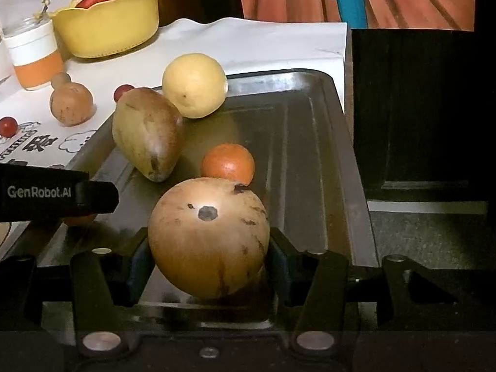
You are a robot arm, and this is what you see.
required jaw opening for the tan speckled round fruit (centimetres)	4.1
camera range to the tan speckled round fruit (centimetres)	11.4
